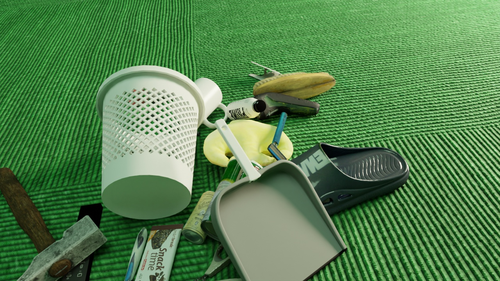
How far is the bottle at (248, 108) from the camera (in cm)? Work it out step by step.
Edges: (227, 111), (266, 106)
True size across the line of sight ≈ 8.1 cm
Apparent size = √((266 - 227)² + (111 - 106)²) = 39 px
Focal length ≈ 360 px
Distance = focal length × true size / apparent size = 360 × 8.1 / 39 = 74.8 cm
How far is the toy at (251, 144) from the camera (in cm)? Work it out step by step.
Edges: (203, 145), (292, 144)
True size across the line of sight ≈ 17.0 cm
Apparent size = √((292 - 203)² + (145 - 144)²) = 89 px
Distance = focal length × true size / apparent size = 360 × 17.0 / 89 = 68.8 cm
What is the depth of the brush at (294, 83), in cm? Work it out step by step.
Edges: (254, 85), (334, 85)
True size across the line of sight ≈ 18.3 cm
Apparent size = 334 - 254 = 80 px
Distance = focal length × true size / apparent size = 360 × 18.3 / 80 = 82.3 cm
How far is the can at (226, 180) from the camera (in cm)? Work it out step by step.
Edges: (251, 160), (206, 235)
True size across the line of sight ≈ 13.5 cm
Apparent size = √((251 - 206)² + (235 - 160)²) = 87 px
Distance = focal length × true size / apparent size = 360 × 13.5 / 87 = 55.9 cm
